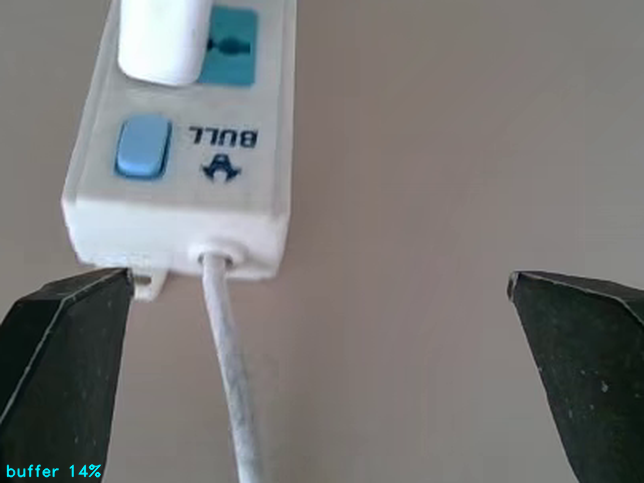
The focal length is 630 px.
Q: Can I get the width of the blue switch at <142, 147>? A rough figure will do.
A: 13 mm
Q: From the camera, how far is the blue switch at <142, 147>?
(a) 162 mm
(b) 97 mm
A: a
